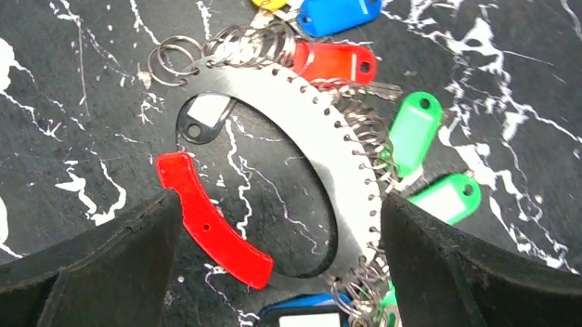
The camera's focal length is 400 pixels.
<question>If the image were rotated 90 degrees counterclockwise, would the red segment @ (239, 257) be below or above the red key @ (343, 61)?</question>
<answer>below</answer>
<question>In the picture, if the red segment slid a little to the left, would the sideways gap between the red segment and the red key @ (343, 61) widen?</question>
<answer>yes</answer>
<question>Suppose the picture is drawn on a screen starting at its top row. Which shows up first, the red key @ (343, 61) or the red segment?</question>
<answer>the red key</answer>
